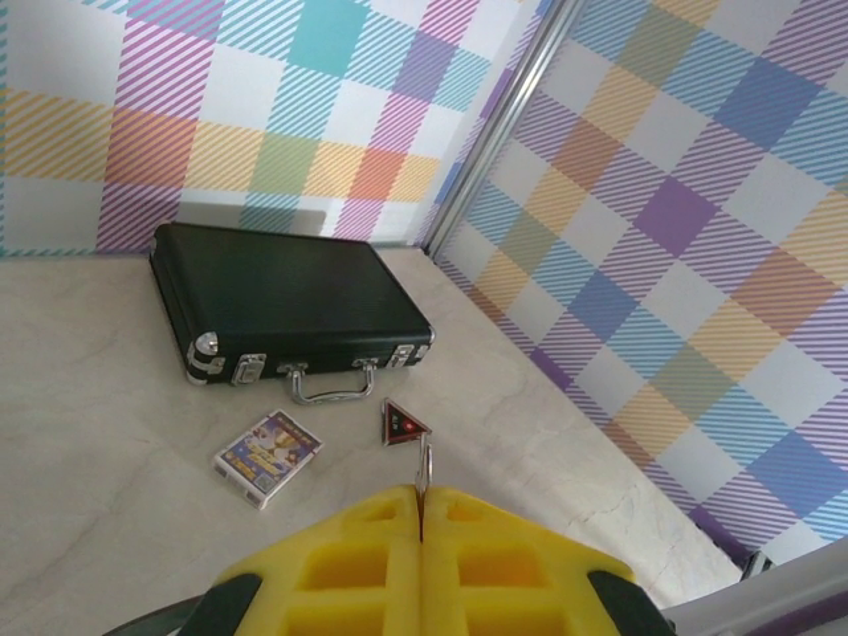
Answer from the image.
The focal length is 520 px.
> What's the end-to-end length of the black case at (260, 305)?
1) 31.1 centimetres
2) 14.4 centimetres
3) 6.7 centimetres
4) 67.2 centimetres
1) 31.1 centimetres
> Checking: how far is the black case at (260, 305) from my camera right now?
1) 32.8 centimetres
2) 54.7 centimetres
2) 54.7 centimetres
